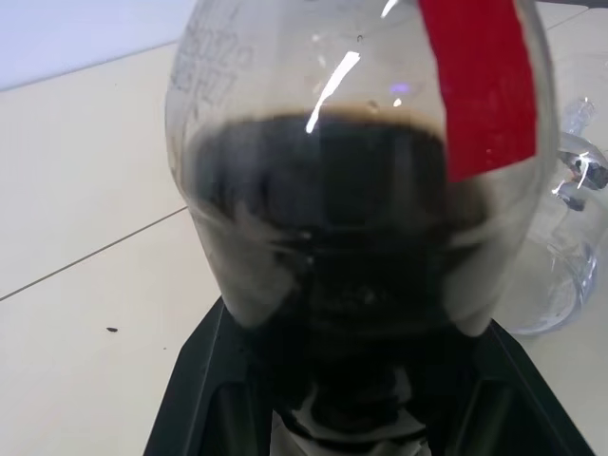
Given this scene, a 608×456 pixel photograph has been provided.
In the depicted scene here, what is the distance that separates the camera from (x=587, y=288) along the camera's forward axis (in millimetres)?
177

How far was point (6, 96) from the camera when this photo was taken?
452 mm

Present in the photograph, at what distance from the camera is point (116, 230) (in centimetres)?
23.8

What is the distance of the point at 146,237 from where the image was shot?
0.229m

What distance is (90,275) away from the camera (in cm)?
21.1

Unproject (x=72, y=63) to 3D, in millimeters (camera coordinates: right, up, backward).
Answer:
(-307, 224, -489)

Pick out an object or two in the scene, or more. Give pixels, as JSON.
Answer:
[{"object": "dark drink", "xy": [342, 218]}, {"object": "wine glass", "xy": [568, 271]}]

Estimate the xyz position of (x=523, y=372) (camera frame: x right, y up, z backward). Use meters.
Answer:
(0.040, -0.025, -0.067)

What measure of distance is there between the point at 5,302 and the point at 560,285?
284 mm

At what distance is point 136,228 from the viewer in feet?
0.779

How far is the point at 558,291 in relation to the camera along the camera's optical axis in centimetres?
17.5

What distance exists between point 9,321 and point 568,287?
0.911 feet

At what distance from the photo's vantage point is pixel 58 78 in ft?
1.604

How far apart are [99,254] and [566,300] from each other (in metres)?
0.250
